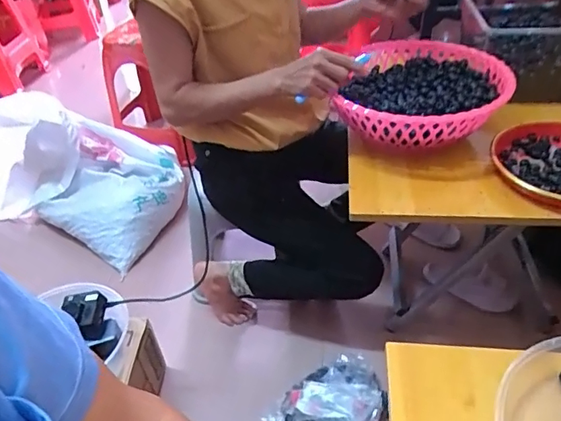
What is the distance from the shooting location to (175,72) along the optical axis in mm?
830

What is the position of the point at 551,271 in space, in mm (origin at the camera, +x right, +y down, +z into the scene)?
(722, 163, 1306)

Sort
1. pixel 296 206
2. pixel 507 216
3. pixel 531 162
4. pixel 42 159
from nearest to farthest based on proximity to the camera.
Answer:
pixel 507 216
pixel 531 162
pixel 296 206
pixel 42 159

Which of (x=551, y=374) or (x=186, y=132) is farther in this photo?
(x=186, y=132)

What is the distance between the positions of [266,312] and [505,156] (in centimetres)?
73.9

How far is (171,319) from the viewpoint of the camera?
49.56 inches

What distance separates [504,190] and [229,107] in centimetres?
48.6

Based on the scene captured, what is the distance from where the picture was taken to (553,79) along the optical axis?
3.070 ft

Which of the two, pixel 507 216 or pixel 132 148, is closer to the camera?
pixel 507 216

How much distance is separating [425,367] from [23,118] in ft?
4.389

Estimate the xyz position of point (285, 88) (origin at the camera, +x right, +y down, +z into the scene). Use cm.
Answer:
(0.8, -19.8, 79.2)

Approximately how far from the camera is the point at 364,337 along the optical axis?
1.204m

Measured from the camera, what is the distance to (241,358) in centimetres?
120.5

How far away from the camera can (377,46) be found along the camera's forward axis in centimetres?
94.8

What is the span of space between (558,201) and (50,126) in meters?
1.305

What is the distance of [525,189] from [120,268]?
3.480 ft

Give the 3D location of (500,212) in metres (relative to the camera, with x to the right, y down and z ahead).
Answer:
(0.317, 0.003, 0.709)

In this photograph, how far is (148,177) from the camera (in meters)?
1.470

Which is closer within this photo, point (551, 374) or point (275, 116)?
point (551, 374)

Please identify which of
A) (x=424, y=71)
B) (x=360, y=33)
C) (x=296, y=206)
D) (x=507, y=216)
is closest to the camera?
(x=507, y=216)

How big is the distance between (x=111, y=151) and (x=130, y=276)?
0.410 meters

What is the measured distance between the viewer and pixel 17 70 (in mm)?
2391

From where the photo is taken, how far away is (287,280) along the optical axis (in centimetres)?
108.1
